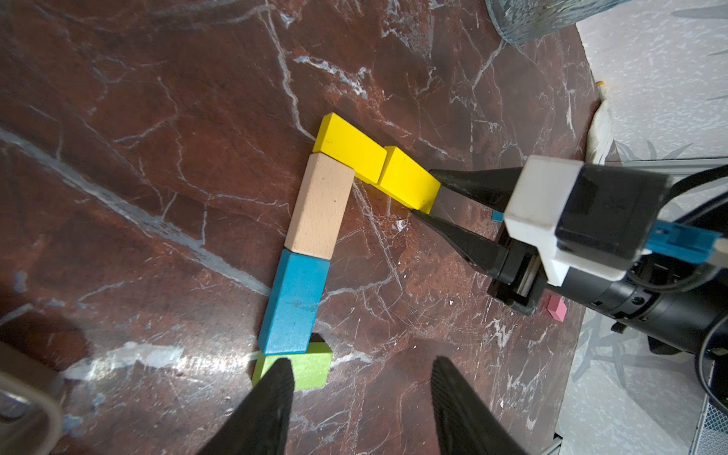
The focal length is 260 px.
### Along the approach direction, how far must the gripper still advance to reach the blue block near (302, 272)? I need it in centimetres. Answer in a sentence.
Depth-wise, along the approach, the blue block near (302, 272) lies in front of the fingers by 6.8cm.

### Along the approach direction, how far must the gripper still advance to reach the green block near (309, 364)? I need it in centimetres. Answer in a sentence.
Depth-wise, along the approach, the green block near (309, 364) lies in front of the fingers by 5.4cm.

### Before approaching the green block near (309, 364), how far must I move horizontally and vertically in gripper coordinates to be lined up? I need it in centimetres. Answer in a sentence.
Aligning the claw with the green block near (309, 364) in the end effector's frame takes 3.6cm to the left and 6.9cm down.

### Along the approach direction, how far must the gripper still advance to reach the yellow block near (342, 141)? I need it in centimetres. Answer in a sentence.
Depth-wise, along the approach, the yellow block near (342, 141) lies in front of the fingers by 10.9cm.

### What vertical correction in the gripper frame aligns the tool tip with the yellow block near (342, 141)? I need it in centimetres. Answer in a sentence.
The TCP, moving up or down in the gripper's own frame to center on the yellow block near (342, 141), needs to go 5.9cm up.

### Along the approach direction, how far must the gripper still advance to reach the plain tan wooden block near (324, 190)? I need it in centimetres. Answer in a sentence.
Depth-wise, along the approach, the plain tan wooden block near (324, 190) lies in front of the fingers by 9.1cm.

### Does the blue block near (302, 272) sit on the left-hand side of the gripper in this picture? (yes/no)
Yes

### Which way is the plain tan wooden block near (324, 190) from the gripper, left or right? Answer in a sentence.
Relative to my fingers, the plain tan wooden block near (324, 190) is on my left.

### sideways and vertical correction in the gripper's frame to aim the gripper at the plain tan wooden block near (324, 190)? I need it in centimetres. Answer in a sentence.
To center the plain tan wooden block near (324, 190) on the tool axis, the gripper moves 2.4cm to the left and 3.4cm up.

